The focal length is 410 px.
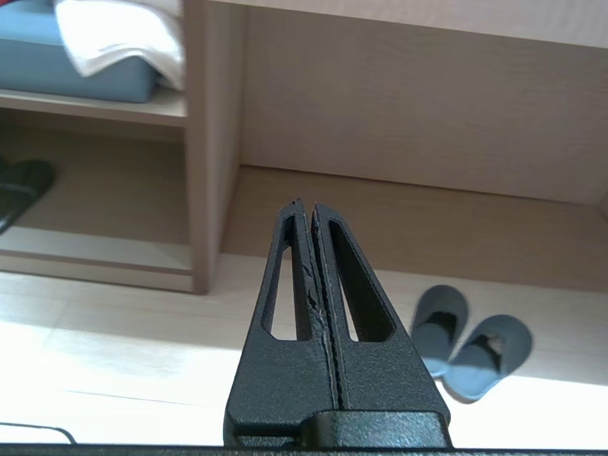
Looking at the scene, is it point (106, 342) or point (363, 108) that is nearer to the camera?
point (106, 342)

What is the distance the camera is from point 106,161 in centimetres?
109.1

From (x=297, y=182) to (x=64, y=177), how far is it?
25.45 inches

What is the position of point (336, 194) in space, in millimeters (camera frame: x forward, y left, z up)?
(1248, -95, 102)

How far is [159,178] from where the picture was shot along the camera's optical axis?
1068 mm

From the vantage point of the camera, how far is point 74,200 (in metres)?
0.966

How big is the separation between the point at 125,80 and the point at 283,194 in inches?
25.41

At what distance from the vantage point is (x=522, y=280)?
42.66 inches

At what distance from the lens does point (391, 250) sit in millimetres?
1102

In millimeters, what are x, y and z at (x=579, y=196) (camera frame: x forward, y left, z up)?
(1351, -871, 101)

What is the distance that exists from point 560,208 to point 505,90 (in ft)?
1.498

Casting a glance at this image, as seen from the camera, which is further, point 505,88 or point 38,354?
point 505,88

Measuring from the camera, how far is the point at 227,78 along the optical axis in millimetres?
786

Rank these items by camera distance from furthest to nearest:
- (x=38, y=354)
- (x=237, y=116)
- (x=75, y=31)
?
1. (x=237, y=116)
2. (x=38, y=354)
3. (x=75, y=31)

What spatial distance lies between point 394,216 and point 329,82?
42.2 centimetres

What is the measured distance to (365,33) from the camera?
1.044 meters

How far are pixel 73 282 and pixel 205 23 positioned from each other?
25.40 inches

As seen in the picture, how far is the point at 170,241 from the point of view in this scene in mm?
913

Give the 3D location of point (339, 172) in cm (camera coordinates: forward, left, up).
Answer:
(131.4, -11.0, 17.6)

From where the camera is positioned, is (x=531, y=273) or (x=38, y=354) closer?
(x=38, y=354)

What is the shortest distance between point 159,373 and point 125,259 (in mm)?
254

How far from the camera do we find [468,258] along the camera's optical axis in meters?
1.121

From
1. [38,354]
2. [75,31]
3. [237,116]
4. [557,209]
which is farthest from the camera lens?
[557,209]
